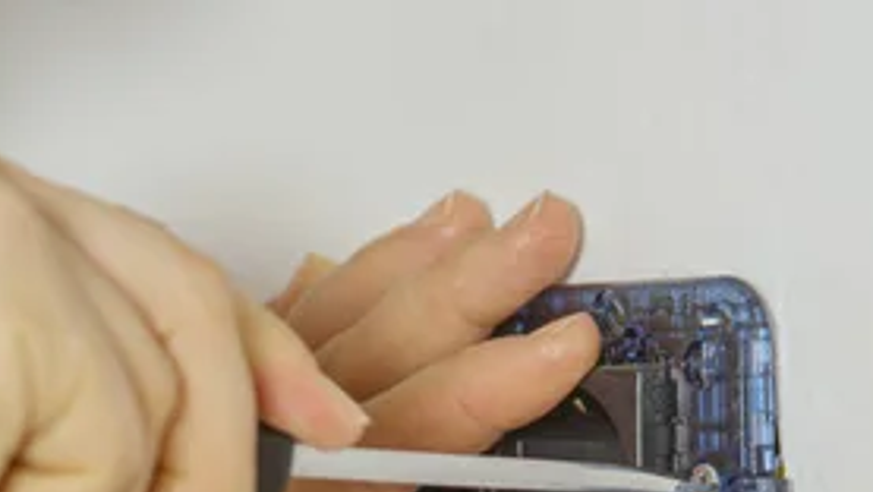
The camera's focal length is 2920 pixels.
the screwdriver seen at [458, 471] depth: 51.7 centimeters
